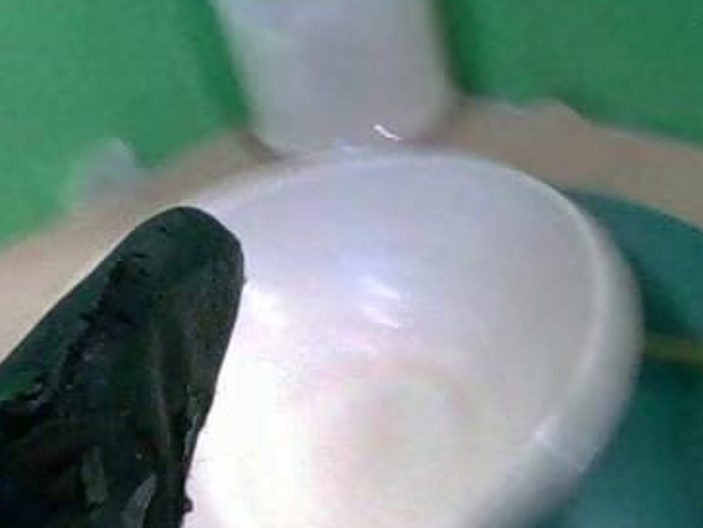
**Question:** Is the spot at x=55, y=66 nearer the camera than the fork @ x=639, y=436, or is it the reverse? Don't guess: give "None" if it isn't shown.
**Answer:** None

**Question:** Give me the depth of the bowl @ x=406, y=376. Measure in mm. Just the number. Don't guess: give "None" if it isn't shown.
**Answer:** 242

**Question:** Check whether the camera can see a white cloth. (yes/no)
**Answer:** no

